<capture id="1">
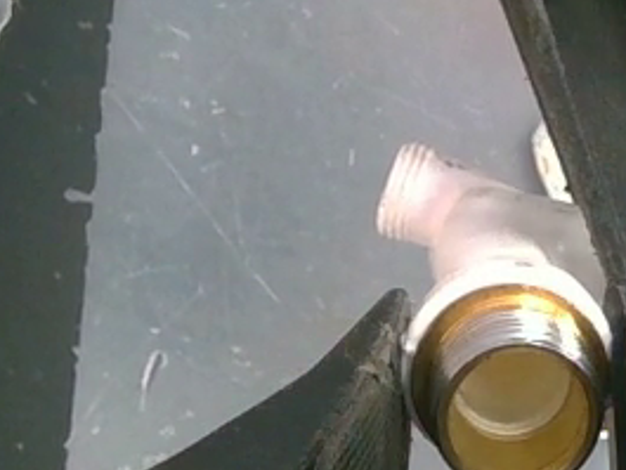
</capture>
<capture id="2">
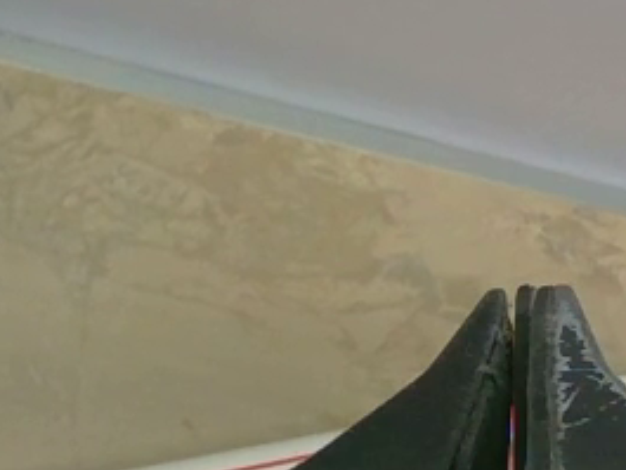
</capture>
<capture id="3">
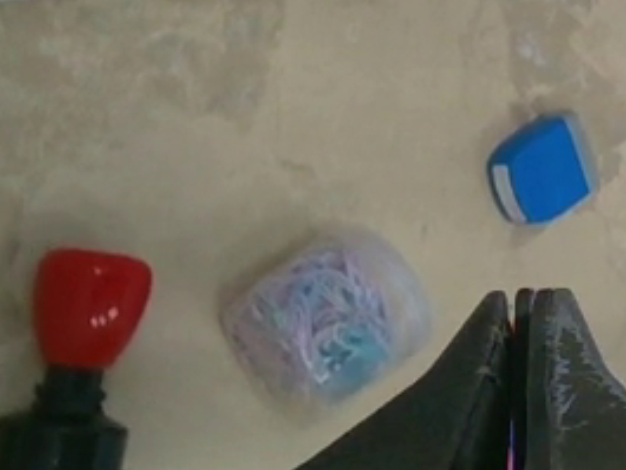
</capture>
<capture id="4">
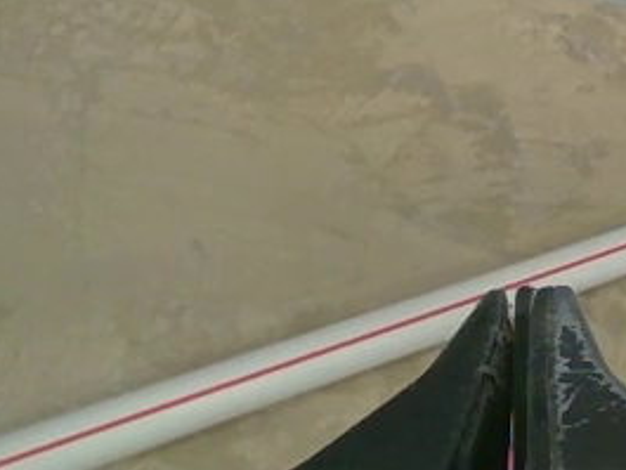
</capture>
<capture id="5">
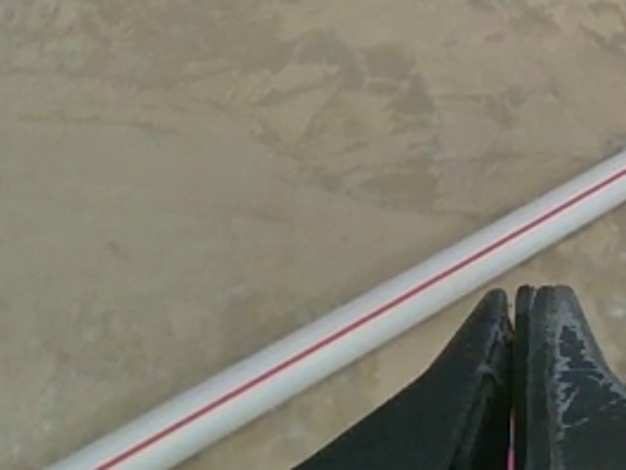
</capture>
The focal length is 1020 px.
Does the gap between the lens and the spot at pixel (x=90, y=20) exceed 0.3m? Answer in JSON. {"result": true}
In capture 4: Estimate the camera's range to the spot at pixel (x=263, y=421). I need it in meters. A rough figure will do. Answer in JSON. {"result_m": 0.49}
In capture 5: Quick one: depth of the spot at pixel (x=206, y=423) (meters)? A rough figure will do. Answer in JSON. {"result_m": 0.45}
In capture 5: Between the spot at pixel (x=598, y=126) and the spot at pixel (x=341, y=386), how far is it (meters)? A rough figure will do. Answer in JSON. {"result_m": 0.22}
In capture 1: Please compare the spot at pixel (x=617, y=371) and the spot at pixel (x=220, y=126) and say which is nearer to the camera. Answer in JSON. {"result": "spot at pixel (x=617, y=371)"}
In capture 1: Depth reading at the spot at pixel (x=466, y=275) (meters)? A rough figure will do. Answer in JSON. {"result_m": 0.13}
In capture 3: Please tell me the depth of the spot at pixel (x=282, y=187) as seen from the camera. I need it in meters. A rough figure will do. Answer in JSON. {"result_m": 0.42}
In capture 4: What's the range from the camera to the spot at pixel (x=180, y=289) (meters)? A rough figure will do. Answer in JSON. {"result_m": 0.51}
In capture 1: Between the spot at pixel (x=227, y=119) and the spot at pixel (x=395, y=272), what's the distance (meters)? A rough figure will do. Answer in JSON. {"result_m": 0.12}
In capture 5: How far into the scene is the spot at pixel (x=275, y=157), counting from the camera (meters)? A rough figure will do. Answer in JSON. {"result_m": 0.53}
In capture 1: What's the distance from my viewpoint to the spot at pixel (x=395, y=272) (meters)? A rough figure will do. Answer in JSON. {"result_m": 0.55}
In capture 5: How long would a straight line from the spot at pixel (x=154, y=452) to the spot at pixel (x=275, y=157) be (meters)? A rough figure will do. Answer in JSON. {"result_m": 0.16}
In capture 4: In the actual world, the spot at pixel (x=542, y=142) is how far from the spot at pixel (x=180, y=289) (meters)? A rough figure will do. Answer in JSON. {"result_m": 0.21}
